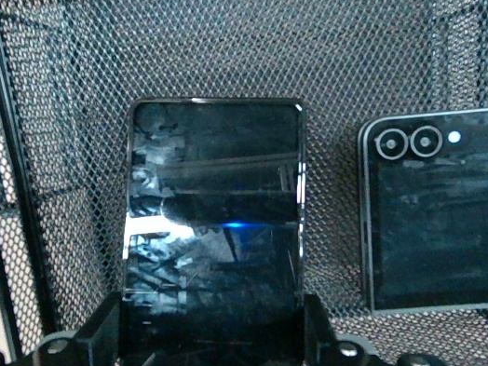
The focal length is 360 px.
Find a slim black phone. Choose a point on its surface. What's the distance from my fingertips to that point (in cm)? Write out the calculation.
Where the fingertips would meet: pixel (216, 307), depth ≈ 16.4 cm
Slim black phone: pixel (447, 179), depth ≈ 14.2 cm
Forward = object depth − fingertip depth = 14.2 − 16.4 = -2.2 cm
Right of the fingertips ≈ 9.3 cm
Down from the fingertips ≈ -5.9 cm
Distance = √(forward² + right² + down²) = √((-2.2)² + 9.3² + (-5.9)²) = 11.2 cm
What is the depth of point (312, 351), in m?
0.125
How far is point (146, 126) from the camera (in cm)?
14.2
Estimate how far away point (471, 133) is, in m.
0.139
